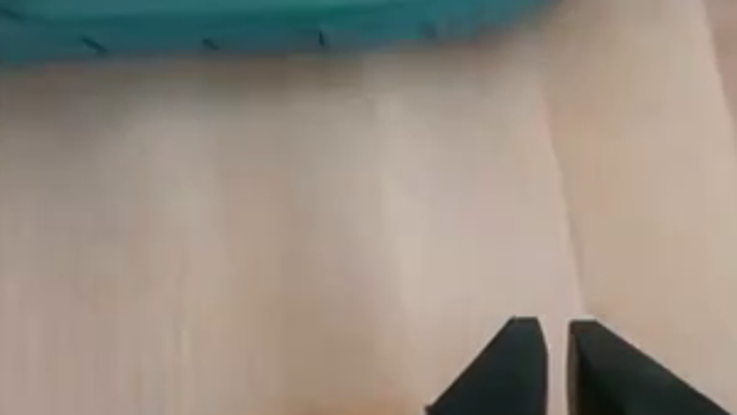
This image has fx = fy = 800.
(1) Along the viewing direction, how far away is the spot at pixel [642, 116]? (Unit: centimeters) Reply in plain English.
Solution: That's 18.9 centimeters.
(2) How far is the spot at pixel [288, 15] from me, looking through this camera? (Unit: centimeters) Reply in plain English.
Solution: Estimated at 17.2 centimeters.
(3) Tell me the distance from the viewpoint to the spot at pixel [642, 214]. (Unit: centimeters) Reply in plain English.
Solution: Looks like 18.4 centimeters.
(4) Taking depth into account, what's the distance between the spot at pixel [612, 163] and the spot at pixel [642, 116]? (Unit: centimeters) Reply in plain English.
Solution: Looks like 1.4 centimeters.
